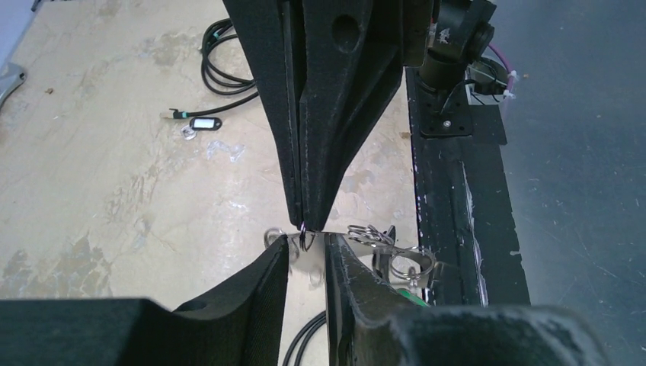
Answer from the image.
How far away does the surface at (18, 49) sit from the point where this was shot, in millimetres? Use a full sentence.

The surface at (18, 49) has a depth from the camera of 601 millimetres.

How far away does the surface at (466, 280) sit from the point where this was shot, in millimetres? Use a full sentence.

The surface at (466, 280) has a depth from the camera of 367 millimetres.

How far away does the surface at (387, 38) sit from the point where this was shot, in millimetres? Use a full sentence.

The surface at (387, 38) has a depth from the camera of 119 millimetres.

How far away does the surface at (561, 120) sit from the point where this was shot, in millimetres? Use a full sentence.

The surface at (561, 120) has a depth from the camera of 439 millimetres.

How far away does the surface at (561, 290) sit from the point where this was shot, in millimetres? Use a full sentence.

The surface at (561, 290) has a depth from the camera of 353 millimetres.

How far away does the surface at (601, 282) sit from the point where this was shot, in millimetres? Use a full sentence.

The surface at (601, 282) has a depth from the camera of 353 millimetres.

